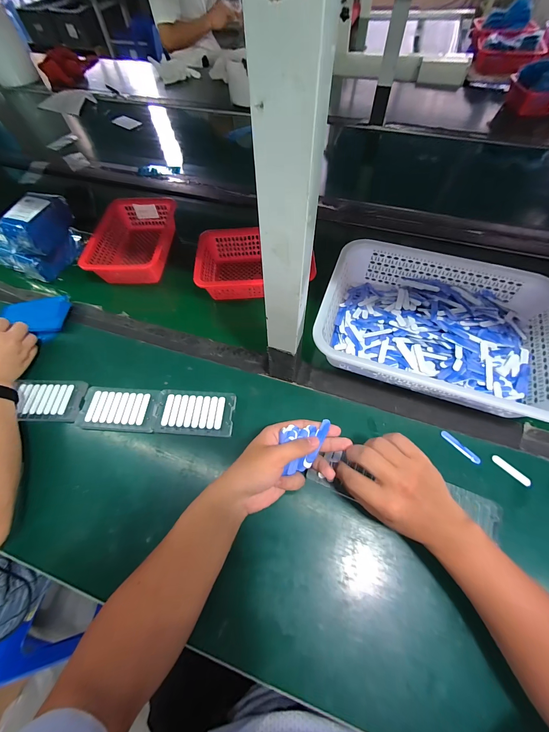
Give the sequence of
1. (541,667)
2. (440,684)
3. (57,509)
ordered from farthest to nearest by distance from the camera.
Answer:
1. (57,509)
2. (440,684)
3. (541,667)

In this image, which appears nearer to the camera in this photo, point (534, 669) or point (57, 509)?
point (534, 669)

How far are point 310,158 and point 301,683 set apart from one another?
19.27 inches

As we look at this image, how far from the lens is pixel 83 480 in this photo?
1.331 feet

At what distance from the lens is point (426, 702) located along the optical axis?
0.294 meters

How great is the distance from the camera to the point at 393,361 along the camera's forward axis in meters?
0.466

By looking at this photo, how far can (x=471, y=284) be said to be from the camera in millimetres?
502

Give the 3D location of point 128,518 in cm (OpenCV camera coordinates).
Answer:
(-19.9, 20.8, 38.3)

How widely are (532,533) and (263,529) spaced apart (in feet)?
1.180

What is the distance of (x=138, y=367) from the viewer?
49.9 centimetres

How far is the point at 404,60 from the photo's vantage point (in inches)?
44.47

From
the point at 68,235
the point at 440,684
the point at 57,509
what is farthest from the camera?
the point at 68,235

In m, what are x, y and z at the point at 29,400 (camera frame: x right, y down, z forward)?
(-0.396, 0.055, 0.453)

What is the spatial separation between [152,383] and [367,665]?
466mm

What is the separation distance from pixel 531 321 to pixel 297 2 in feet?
1.832

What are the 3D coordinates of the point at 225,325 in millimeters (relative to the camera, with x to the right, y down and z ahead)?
(-100, -81, 568)

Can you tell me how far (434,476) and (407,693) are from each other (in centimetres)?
22.9

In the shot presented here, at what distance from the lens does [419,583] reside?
0.335m

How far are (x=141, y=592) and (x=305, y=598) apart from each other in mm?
188

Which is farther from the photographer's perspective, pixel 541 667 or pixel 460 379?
pixel 460 379

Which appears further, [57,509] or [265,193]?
[57,509]

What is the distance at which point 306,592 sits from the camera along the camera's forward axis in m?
0.341

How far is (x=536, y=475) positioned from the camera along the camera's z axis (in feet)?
1.286
